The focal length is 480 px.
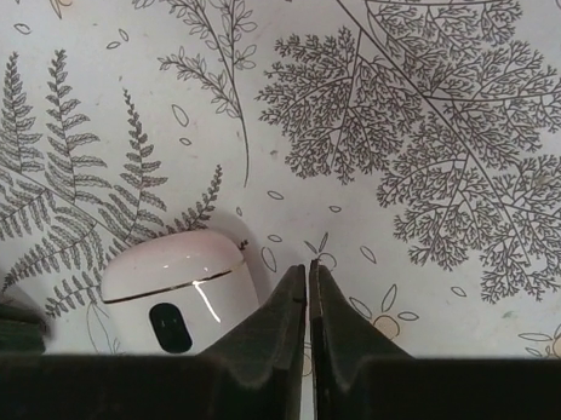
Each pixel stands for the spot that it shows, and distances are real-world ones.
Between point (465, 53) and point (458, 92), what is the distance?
0.038ft

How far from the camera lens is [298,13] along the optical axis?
15.3cm

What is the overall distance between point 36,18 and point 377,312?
161mm

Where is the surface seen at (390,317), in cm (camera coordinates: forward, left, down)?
(16.5, -3.9, 3.8)

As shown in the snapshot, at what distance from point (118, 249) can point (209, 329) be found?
5.4cm

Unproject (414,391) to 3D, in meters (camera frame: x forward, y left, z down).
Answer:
(0.032, -0.009, 0.012)

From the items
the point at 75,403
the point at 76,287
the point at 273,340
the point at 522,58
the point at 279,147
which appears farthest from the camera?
the point at 76,287

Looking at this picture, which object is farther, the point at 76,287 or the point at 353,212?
the point at 76,287

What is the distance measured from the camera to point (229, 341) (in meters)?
0.087

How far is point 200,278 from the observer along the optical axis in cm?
15.5

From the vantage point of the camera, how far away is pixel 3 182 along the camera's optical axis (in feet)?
0.637

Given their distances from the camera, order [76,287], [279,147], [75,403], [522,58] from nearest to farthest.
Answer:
1. [75,403]
2. [522,58]
3. [279,147]
4. [76,287]

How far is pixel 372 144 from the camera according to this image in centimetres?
15.5

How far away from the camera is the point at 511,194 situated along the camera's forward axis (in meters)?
0.147

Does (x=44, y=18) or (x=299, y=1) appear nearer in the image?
(x=299, y=1)

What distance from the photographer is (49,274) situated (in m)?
0.198

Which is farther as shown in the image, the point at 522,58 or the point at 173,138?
the point at 173,138

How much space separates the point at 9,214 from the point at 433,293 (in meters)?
0.167

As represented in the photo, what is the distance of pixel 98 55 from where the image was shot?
0.173 meters

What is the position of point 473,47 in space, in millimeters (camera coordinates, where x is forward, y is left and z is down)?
(142, -59, -50)

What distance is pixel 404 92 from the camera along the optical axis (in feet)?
0.491

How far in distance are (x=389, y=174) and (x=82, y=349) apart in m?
0.144

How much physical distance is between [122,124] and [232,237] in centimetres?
5.7
